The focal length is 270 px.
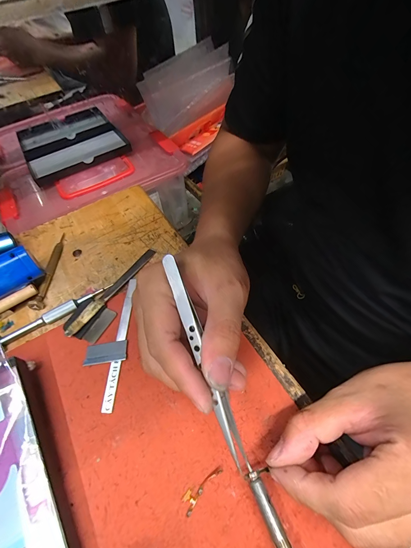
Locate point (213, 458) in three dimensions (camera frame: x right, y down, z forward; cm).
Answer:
(0.6, 12.9, 18.9)

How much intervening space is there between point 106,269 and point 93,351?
9.8 cm

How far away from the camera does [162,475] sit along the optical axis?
18.5cm

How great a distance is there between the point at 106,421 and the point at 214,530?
0.335ft

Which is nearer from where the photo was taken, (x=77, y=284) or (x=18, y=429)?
(x=18, y=429)

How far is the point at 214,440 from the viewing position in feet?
0.640

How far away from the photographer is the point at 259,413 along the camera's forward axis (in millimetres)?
202

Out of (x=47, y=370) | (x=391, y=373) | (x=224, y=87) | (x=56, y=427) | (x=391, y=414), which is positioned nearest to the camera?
(x=391, y=414)

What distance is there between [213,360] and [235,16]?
0.930 meters

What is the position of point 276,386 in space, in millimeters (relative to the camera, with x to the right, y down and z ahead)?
(56, 89, 213)

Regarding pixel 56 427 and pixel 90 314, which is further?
pixel 90 314

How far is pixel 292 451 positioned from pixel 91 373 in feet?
0.546

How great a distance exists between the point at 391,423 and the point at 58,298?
29.7 cm

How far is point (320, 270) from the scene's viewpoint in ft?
1.117

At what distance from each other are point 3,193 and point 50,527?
470 mm

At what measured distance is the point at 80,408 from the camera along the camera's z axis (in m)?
0.215

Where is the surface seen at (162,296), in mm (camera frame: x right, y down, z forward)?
(-27, 14, 166)

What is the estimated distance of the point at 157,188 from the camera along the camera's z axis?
1.532ft

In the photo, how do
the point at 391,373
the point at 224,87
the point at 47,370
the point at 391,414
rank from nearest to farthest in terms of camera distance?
the point at 391,414 < the point at 391,373 < the point at 47,370 < the point at 224,87

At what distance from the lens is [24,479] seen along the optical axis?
0.173 meters

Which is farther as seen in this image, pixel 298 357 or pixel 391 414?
pixel 298 357

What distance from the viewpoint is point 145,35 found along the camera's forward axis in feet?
2.585

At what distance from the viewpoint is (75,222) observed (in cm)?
35.3
